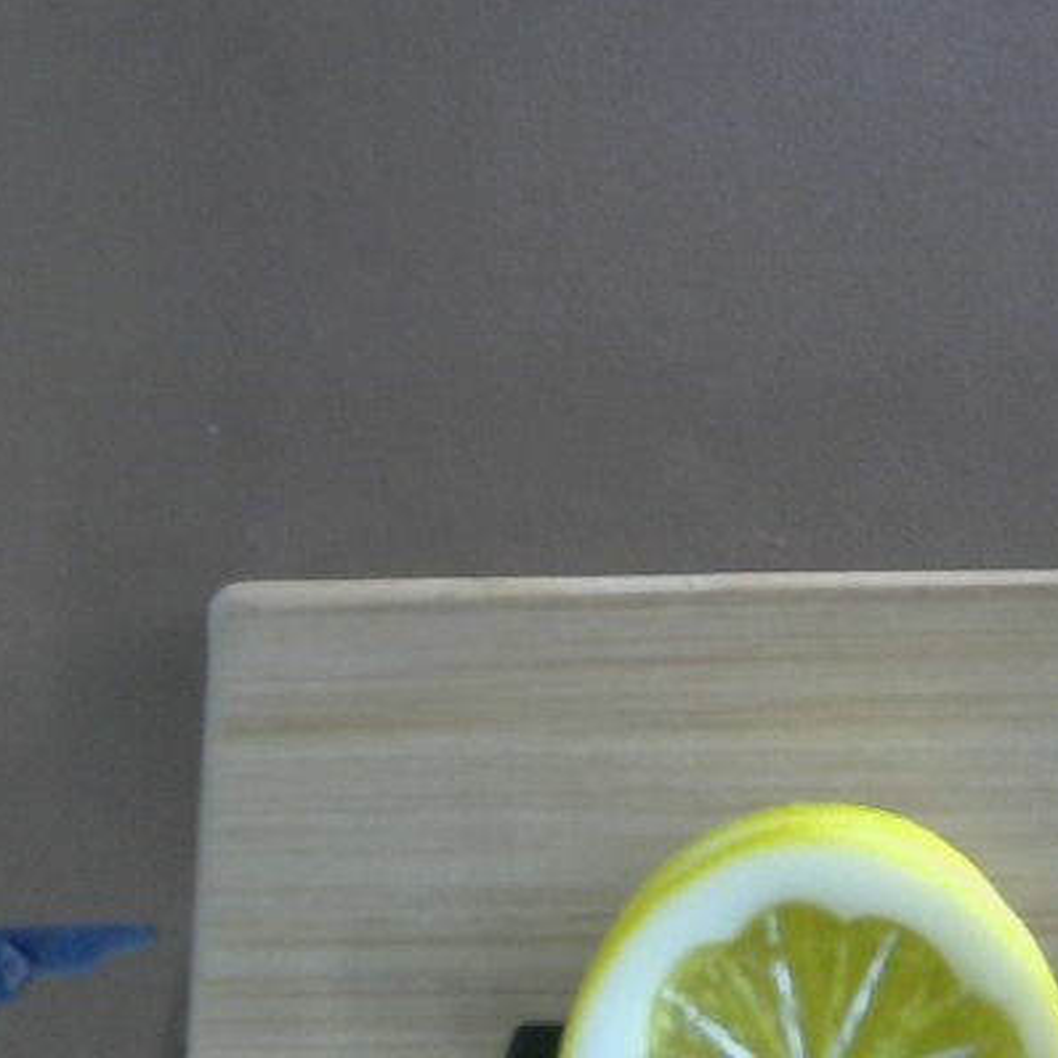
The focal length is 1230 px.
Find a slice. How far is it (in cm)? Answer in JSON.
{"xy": [825, 966], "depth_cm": 12.4}
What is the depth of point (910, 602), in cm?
16.3
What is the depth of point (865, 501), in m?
0.181
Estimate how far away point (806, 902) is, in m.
0.125
